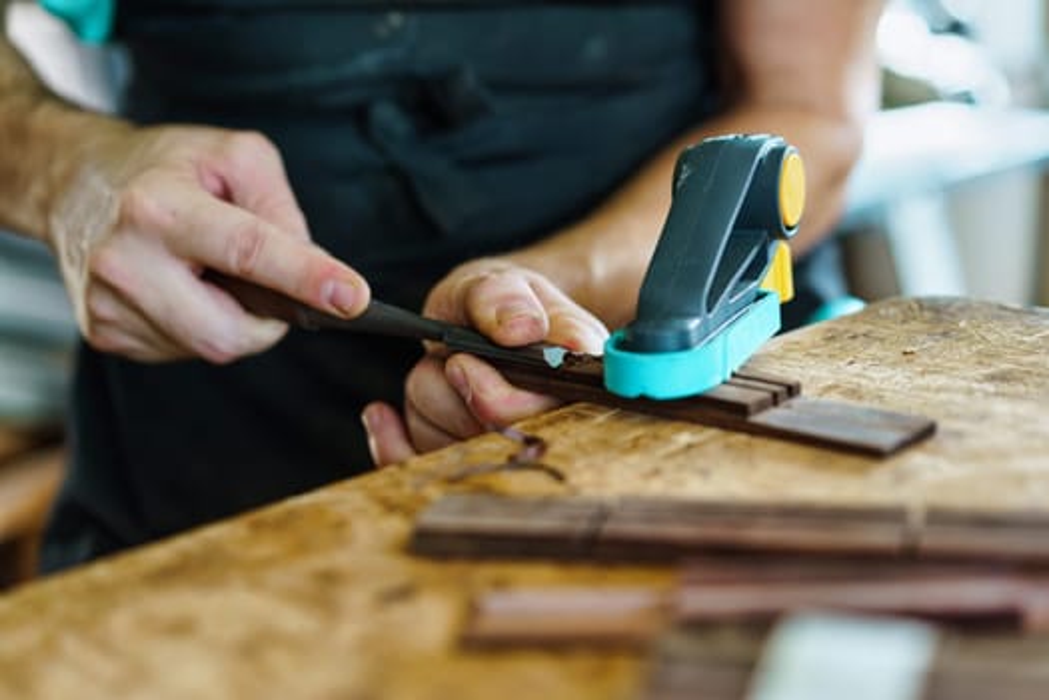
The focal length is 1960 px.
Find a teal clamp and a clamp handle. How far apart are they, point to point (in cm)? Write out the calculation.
Teal clamp: at (692, 359), depth ≈ 76.6 cm
Clamp handle: at (716, 239), depth ≈ 78.9 cm
Gap across the image ≈ 5.0 cm
Depth gap = 78.9 − 76.6 = 2.3 cm
Total distance = √(gap across the image² + depth gap²) = √(5.0² + 2.3²) = 5.5 cm
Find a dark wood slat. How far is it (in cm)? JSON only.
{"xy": [740, 409], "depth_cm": 75.4}
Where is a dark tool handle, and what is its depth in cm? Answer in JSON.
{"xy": [380, 323], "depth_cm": 87.8}
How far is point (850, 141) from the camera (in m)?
1.18
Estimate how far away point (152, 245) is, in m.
0.95
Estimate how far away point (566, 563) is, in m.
0.67
